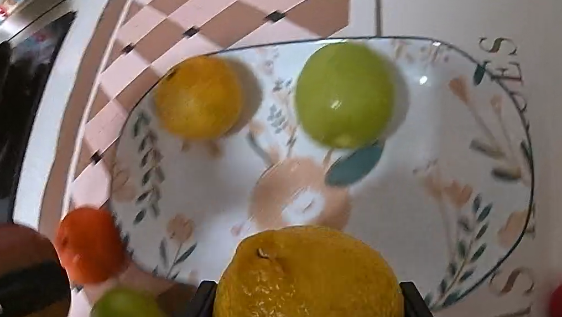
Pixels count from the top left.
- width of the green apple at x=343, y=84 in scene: 0.05 metres
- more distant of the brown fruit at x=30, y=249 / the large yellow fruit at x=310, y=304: the brown fruit
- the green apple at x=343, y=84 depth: 0.16 metres
